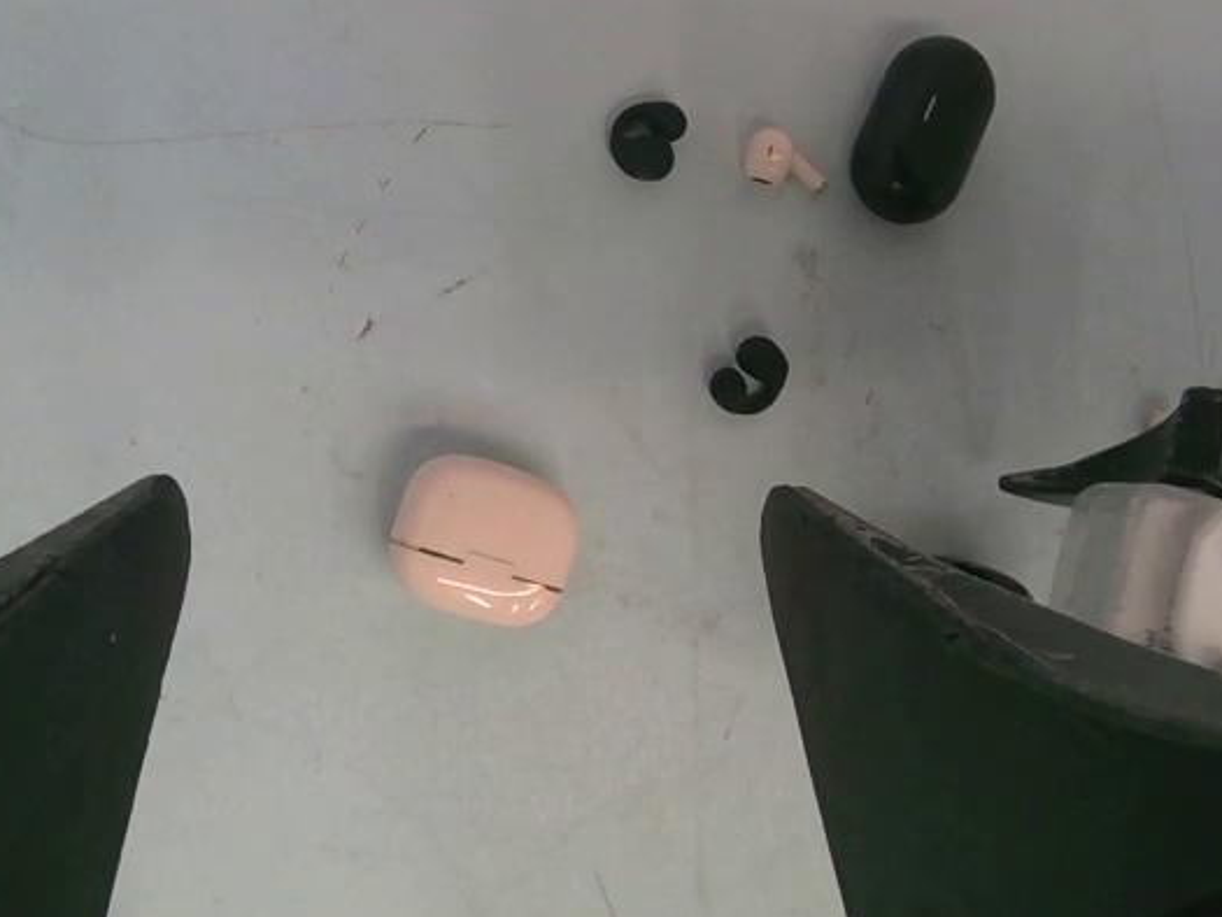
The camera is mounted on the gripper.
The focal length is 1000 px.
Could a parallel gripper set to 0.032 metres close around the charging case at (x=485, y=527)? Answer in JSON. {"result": false}
